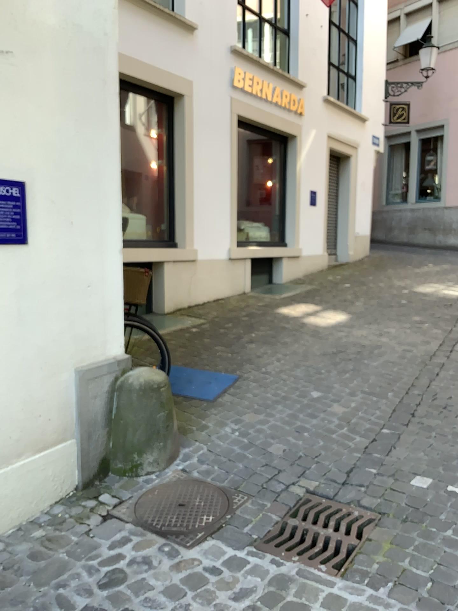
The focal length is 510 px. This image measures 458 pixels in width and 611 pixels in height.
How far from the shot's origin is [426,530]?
2262 mm

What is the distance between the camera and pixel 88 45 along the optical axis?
2.55 meters

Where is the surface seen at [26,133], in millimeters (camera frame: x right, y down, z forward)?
(-912, -761, 2295)

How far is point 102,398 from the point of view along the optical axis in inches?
110

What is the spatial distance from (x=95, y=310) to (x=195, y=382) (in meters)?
1.51

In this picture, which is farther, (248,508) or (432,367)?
(432,367)

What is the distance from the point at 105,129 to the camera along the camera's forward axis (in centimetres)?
265

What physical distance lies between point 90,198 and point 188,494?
5.29 feet

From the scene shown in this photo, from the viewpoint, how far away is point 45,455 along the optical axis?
8.23 ft

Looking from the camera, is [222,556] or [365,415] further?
[365,415]

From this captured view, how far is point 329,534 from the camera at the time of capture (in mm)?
2271

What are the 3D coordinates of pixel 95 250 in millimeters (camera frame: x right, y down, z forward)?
(-715, -282, 2725)

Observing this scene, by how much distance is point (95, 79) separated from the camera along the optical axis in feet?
8.53

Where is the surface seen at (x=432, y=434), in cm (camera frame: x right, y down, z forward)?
(125, 81, 318)

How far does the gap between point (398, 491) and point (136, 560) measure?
4.35 feet

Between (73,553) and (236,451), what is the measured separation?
114 centimetres

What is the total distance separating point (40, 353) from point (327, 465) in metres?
1.65

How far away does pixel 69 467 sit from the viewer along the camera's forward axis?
8.70 feet

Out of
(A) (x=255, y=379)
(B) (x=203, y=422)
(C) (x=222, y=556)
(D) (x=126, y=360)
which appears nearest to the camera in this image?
(C) (x=222, y=556)

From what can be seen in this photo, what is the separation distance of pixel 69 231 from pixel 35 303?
41 centimetres

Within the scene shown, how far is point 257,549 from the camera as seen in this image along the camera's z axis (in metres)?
2.20

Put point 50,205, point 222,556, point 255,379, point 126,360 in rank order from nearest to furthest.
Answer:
1. point 222,556
2. point 50,205
3. point 126,360
4. point 255,379
